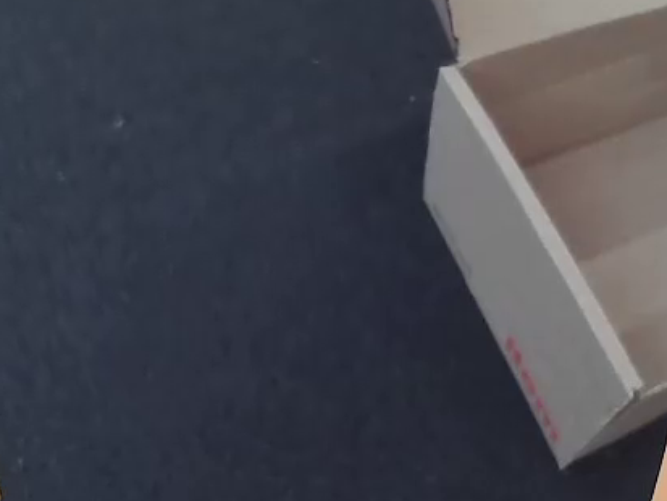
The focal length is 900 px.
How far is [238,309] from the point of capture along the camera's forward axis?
348 mm

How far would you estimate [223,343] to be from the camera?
34.1 centimetres

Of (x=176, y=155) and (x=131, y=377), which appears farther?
(x=176, y=155)

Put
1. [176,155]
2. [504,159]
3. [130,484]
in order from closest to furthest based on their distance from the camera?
[504,159], [130,484], [176,155]

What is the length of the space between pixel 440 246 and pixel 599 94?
3.63 inches

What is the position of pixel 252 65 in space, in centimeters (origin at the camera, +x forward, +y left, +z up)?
(40.3, 3.7, 8.5)

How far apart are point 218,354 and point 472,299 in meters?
0.10

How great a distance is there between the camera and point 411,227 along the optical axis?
0.36m

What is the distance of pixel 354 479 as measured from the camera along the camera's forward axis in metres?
0.32

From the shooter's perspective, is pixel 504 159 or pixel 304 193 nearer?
pixel 504 159

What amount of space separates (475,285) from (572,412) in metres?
0.07

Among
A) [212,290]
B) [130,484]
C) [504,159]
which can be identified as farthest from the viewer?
[212,290]

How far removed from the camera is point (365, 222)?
0.36 meters

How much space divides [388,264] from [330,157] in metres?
0.06

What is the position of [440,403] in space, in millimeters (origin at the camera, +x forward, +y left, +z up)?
(331, -40, -57)

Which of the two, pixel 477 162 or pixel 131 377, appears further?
pixel 131 377

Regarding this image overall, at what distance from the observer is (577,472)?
1.042 feet

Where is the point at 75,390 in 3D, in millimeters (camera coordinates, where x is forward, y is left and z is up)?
(332, 101, -54)

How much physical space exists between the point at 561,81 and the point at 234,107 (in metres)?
0.15

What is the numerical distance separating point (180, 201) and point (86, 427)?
4.06 inches

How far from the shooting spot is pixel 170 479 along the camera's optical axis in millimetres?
317

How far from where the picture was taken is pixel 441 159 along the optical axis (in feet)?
1.06

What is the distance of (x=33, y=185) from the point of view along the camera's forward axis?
37.4cm
